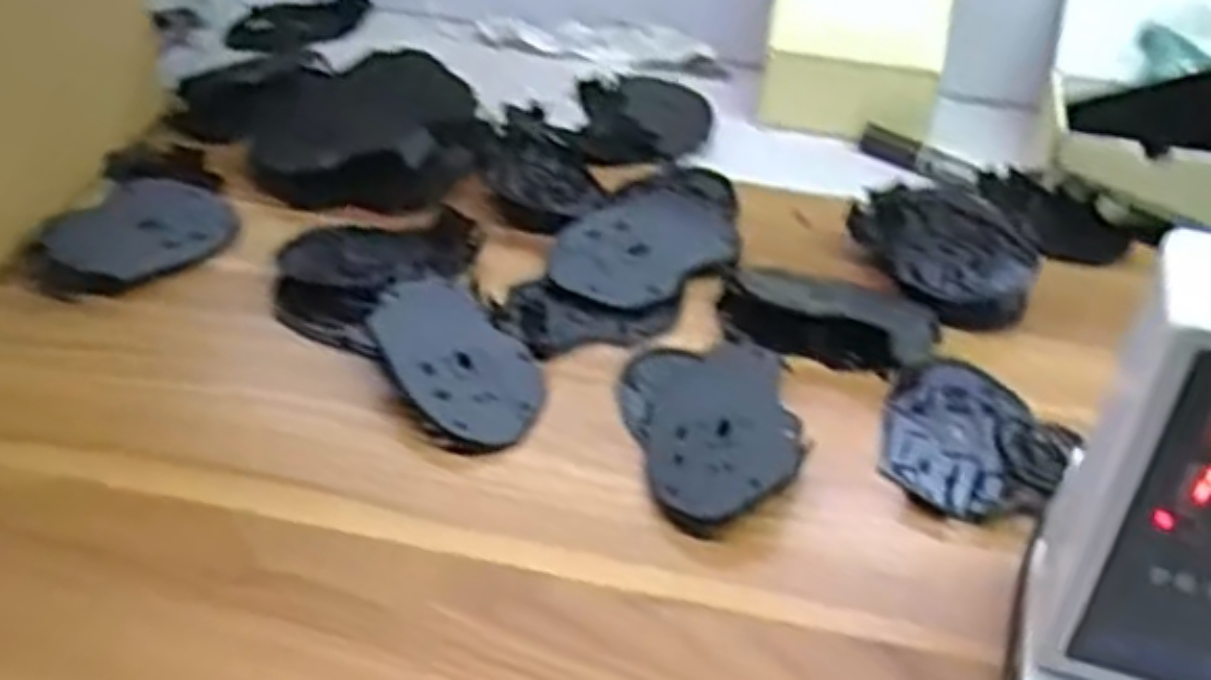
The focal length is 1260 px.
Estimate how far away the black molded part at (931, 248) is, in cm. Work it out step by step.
Endpoints: (870, 189), (1009, 327)
Physical span ≈ 11.5 cm
Apparent span = √((1009 - 870)² + (327 - 189)²) = 196 px
Depth = focal length × physical span / apparent span = 1260 × 11.5 / 196 = 73.9 cm
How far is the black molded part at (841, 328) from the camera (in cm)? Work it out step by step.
Endpoints: (723, 289), (934, 351)
Physical span ≈ 12.2 cm
Apparent span = √((934 - 723)² + (351 - 289)²) = 220 px
Depth = focal length × physical span / apparent span = 1260 × 12.2 / 220 = 69.9 cm
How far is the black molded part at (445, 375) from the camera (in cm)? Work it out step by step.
Endpoints: (385, 291), (524, 437)
Physical span ≈ 10.4 cm
Apparent span = √((524 - 385)² + (437 - 291)²) = 202 px
Depth = focal length × physical span / apparent span = 1260 × 10.4 / 202 = 64.9 cm
